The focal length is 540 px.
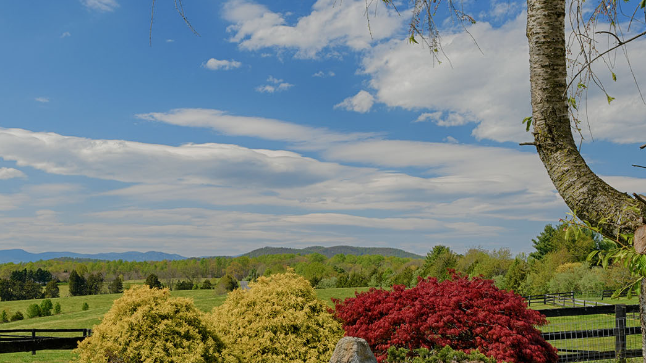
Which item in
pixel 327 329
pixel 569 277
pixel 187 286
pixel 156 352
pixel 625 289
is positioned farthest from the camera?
pixel 187 286

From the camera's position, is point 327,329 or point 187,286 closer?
point 327,329

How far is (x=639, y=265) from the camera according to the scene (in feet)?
8.26

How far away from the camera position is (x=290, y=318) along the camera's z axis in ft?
27.6

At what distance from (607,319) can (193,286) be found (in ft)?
119

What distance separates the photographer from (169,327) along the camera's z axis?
7052 mm

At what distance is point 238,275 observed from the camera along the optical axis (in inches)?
2146

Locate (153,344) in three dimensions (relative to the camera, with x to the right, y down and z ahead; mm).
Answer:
(-2314, 2229, 6927)

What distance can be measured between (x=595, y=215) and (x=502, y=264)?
1788 inches

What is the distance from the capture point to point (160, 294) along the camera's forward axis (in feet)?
24.2

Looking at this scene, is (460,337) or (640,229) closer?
(640,229)

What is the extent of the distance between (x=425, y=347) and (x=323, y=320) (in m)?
1.62

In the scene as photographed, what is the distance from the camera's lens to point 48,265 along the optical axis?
215 feet

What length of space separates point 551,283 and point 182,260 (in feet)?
141

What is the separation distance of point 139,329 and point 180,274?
5722cm

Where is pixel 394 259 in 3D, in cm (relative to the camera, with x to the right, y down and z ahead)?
(680, 803, 5585)

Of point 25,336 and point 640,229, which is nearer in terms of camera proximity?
point 640,229

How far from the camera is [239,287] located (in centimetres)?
986

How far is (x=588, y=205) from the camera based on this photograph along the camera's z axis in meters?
2.94

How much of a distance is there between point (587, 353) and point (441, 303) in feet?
18.6

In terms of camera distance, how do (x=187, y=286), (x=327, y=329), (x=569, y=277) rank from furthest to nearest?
(x=187, y=286), (x=569, y=277), (x=327, y=329)

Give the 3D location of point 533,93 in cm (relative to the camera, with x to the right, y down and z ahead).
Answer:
(106, -44, 314)

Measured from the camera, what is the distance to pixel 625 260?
2671mm
